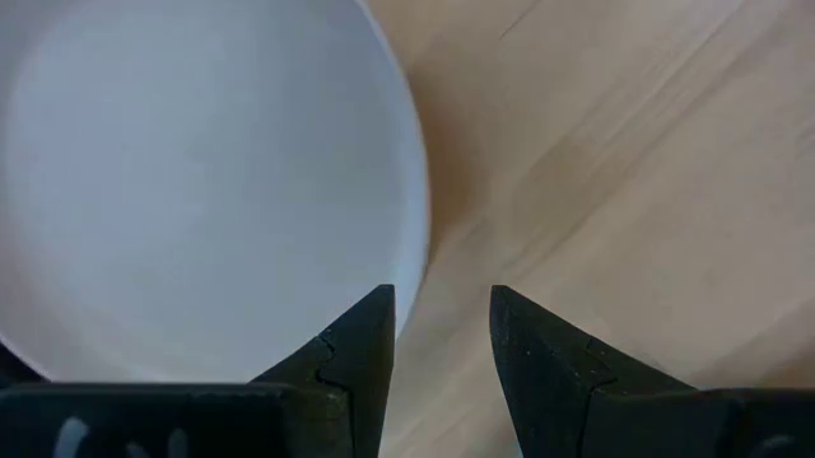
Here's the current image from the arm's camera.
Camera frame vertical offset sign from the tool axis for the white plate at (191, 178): up
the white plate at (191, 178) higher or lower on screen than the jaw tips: higher
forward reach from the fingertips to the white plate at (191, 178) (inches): 1.7
